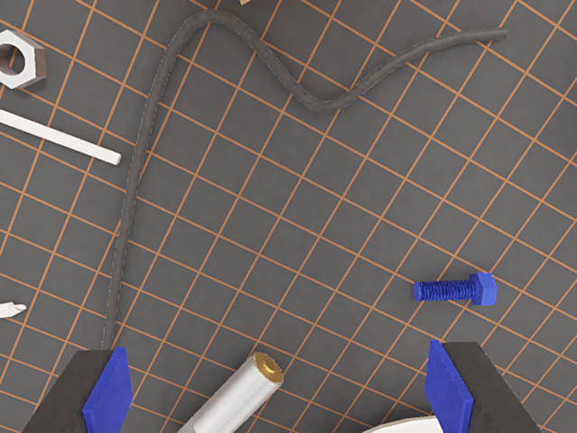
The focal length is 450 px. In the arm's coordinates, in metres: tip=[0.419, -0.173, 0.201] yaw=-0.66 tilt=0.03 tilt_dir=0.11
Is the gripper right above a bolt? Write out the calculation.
Bolt: pixel (459, 289)
Going straight down, the gripper lands at: (272, 224)
Gap right in the image ~ 0.091 m
Gap up in the image ~ -0.032 m
Image right, in the arm's axes = (cos(yaw), sin(yaw)) = (cos(-0.66), sin(-0.66)) = (0.790, -0.613)
Image up, in the arm's axes = (-sin(yaw), cos(yaw)) = (0.613, 0.790)
Move = gap right * image right + gap up * image up = 0.091 * (0.790, -0.613) + (-0.032) * (0.613, 0.790) = (0.052, -0.081) m
New position = tip + move = (0.419, -0.173) + (0.052, -0.081) = (0.471, -0.254) m
Length of the move = sqrt(0.052**2 + (-0.081)**2) = 0.096 m
Lined up (within 0.02 m)? 0.096 >= 0.02, so no
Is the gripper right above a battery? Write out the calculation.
Battery: pixel (237, 397)
Going straight down, the gripper lands at: (272, 224)
Gap right in the image ~ -0.019 m
Gap up in the image ~ -0.083 m
Image right, in the arm's axes = (cos(yaw), sin(yaw)) = (cos(-0.66), sin(-0.66)) = (0.790, -0.613)
Image up, in the arm's axes = (-sin(yaw), cos(yaw)) = (0.613, 0.790)
Move = gap right * image right + gap up * image up = -0.019 * (0.790, -0.613) + (-0.083) * (0.613, 0.790) = (-0.066, -0.054) m
New position = tip + move = (0.419, -0.173) + (-0.066, -0.054) = (0.353, -0.227) m
Length of the move = sqrt((-0.066)**2 + (-0.054)**2) = 0.085 m
Lined up (within 0.02 m)? 0.085 >= 0.02, so no
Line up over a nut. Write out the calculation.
Nut: pixel (32, 59)
Going straight down, the gripper lands at: (272, 224)
Gap right in the image ~ -0.094 m
Gap up in the image ~ 0.075 m
Image right, in the arm's axes = (cos(yaw), sin(yaw)) = (cos(-0.66), sin(-0.66)) = (0.790, -0.613)
Image up, in the arm's axes = (-sin(yaw), cos(yaw)) = (0.613, 0.790)
Move = gap right * image right + gap up * image up = -0.094 * (0.790, -0.613) + 0.075 * (0.613, 0.790) = (-0.028, 0.117) m
New position = tip + move = (0.419, -0.173) + (-0.028, 0.117) = (0.391, -0.056) m
Length of the move = sqrt((-0.028)**2 + 0.117**2) = 0.120 m
Lined up before moving (within 0.02 m)? 0.120 >= 0.02, so no
